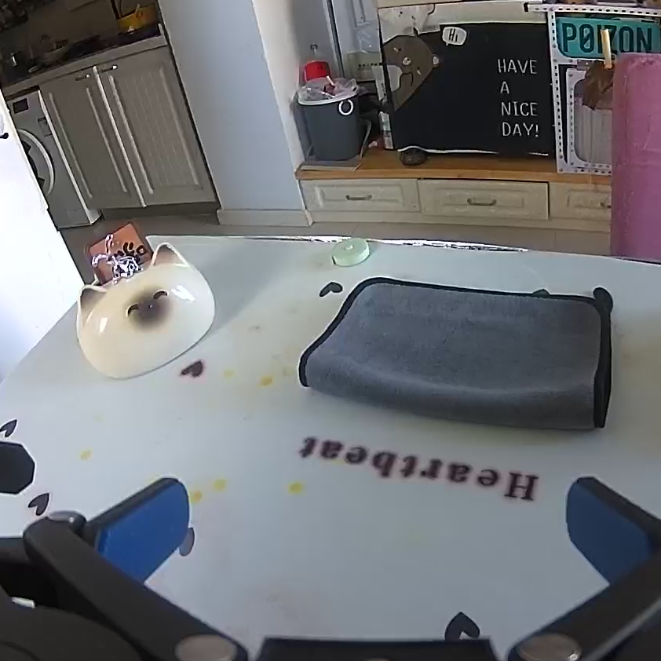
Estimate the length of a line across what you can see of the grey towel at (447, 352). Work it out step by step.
Actual size ≈ 30.1 cm
Edge pixels: (309, 346), (610, 360)
Size in pixels = √((610 − 309)² + (360 − 346)²) = 301 px
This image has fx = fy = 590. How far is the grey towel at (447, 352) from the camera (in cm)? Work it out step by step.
Depth = focal length × actual size ÷ size in pixels = 590 × 30.1 ÷ 301 = 59.0 cm
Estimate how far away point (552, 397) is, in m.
0.495
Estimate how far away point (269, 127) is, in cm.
215.7
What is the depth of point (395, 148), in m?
2.168
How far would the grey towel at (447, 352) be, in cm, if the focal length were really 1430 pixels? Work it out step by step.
Depth = focal length × actual size ÷ size in pixels = 1430 × 30.1 ÷ 301 = 143.0 cm
